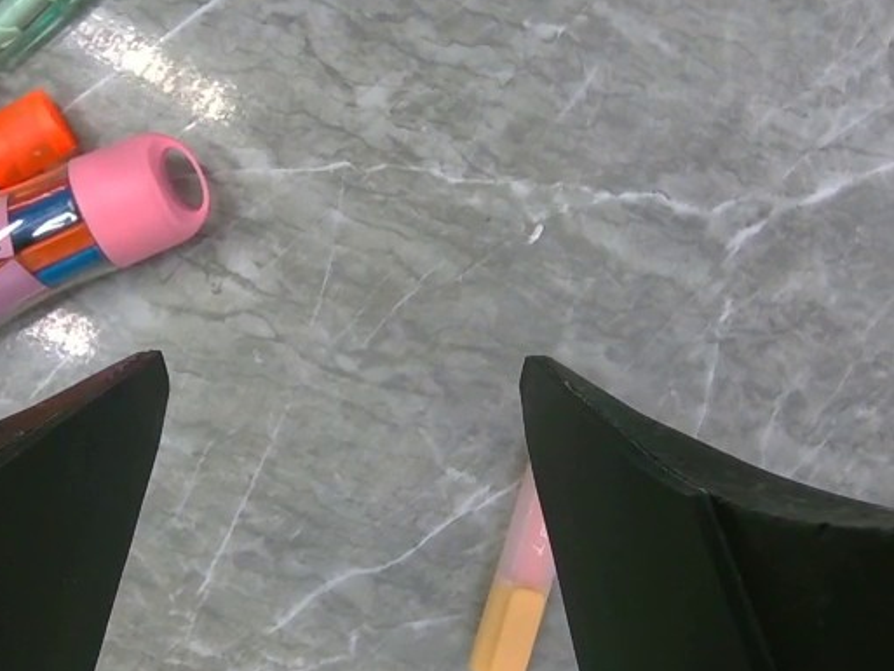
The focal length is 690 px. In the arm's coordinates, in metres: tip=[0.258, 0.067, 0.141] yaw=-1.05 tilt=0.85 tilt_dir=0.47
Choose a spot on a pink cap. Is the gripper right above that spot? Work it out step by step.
Pink cap: at (135, 213)
Where the gripper would land: (334, 319)
Error right in the picture ≈ -0.069 m
Error up in the picture ≈ 0.041 m
Picture right, in the arm's axes = (cos(yaw), sin(yaw)) = (cos(-1.05), sin(-1.05)) = (0.498, -0.867)
Picture up, in the arm's axes = (-sin(yaw), cos(yaw)) = (0.867, 0.498)
Move = error right * picture right + error up * picture up = -0.069 * (0.498, -0.867) + 0.041 * (0.867, 0.498) = (0.001, 0.080) m
Target = tip + move = (0.258, 0.067) + (0.001, 0.080) = (0.259, 0.147) m
Length of the move = sqrt(0.001^2 + 0.080^2) = 0.080 m
Lined up (within 0.02 m)? 0.080 >= 0.02, so no
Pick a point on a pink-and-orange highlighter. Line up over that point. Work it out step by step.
Pink-and-orange highlighter: at (511, 617)
Where the gripper would land: (334, 319)
Error right in the picture ≈ 0.071 m
Error up in the picture ≈ -0.120 m
Picture right, in the arm's axes = (cos(yaw), sin(yaw)) = (cos(-1.05), sin(-1.05)) = (0.498, -0.867)
Picture up, in the arm's axes = (-sin(yaw), cos(yaw)) = (0.867, 0.498)
Move = error right * picture right + error up * picture up = 0.071 * (0.498, -0.867) + (-0.120) * (0.867, 0.498) = (-0.069, -0.121) m
Target = tip + move = (0.258, 0.067) + (-0.069, -0.121) = (0.189, -0.054) m
Length of the move = sqrt((-0.069)^2 + (-0.121)^2) = 0.139 m
Already lined up (within 0.02 m)? 0.139 >= 0.02, so no
